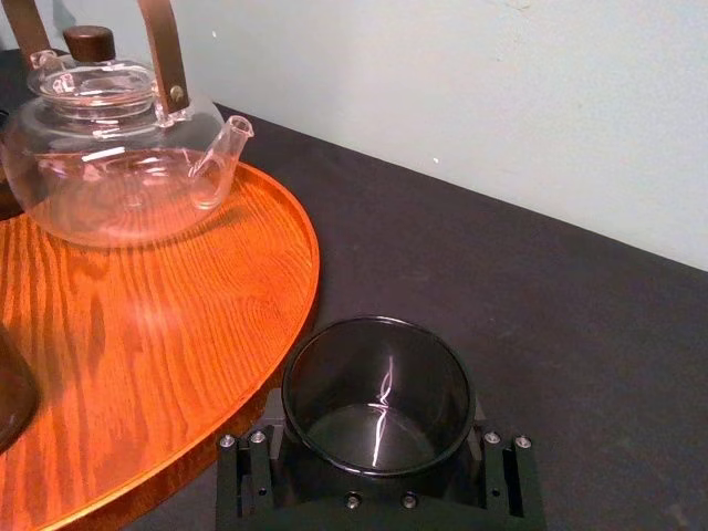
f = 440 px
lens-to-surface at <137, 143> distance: 260 mm.
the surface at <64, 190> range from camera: 263 mm.
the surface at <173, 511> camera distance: 167 mm.
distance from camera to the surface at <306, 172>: 404 mm.
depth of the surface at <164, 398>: 204 mm.
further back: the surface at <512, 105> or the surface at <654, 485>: The surface at <512, 105>.
